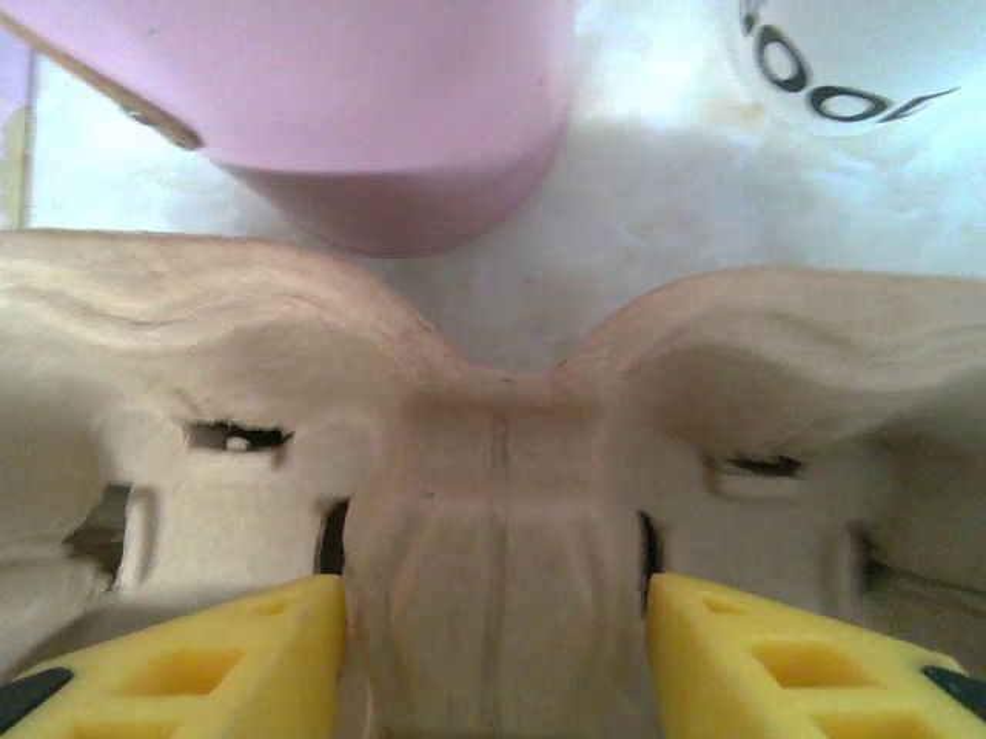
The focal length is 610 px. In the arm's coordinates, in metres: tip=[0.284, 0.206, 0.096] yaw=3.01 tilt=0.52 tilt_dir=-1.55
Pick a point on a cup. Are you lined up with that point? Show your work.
Cup: pixel (843, 68)
Going straight down, the gripper lands at: (497, 604)
Offset right in the picture ≈ 0.081 m
Offset up in the picture ≈ 0.114 m
Picture right, in the arm's axes = (cos(yaw), sin(yaw)) = (cos(3.01), sin(3.01)) = (-0.991, 0.131)
Picture up, in the arm's axes = (-sin(yaw), cos(yaw)) = (-0.131, -0.991)
Move = offset right × picture right + offset up × picture up = 0.081 × (-0.991, 0.131) + 0.114 × (-0.131, -0.991) = (-0.095, -0.102) m
Target = tip + move = (0.284, 0.206) + (-0.095, -0.102) = (0.189, 0.104) m
Length of the move = √((-0.095)² + (-0.102)²) = 0.139 m
Lined up (within 0.02 m)? 0.139 ≥ 0.02, so no
